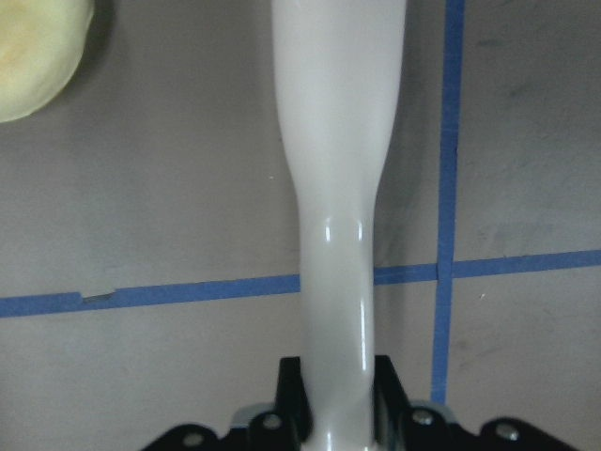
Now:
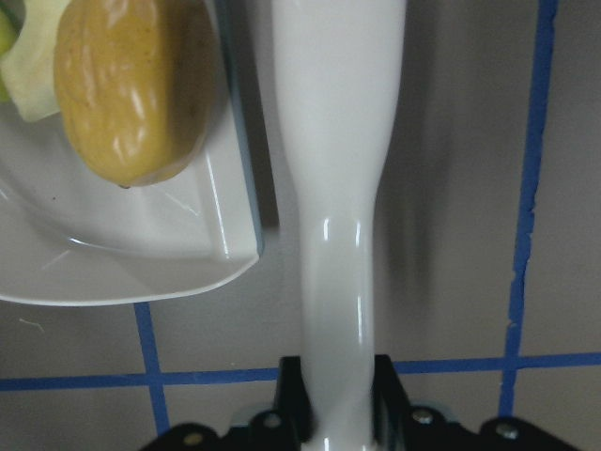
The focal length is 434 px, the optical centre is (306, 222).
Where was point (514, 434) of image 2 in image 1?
on the gripper
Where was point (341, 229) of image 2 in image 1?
moved
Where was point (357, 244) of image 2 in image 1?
moved
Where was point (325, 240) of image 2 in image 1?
moved
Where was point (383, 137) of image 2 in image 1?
moved
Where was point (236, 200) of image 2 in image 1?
out of view
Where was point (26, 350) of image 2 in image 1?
out of view
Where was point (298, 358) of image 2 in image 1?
on the gripper
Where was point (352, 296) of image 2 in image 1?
moved
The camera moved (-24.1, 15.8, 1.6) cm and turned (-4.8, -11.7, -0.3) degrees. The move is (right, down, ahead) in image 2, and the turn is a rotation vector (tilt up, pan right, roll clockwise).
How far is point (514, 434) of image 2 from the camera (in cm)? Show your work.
Match in image 1: it moves with the camera, so can't triangulate
Depth: about 10.3 cm
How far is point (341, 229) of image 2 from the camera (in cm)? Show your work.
Match in image 1: it moved, so can't triangulate
Depth: about 14.1 cm
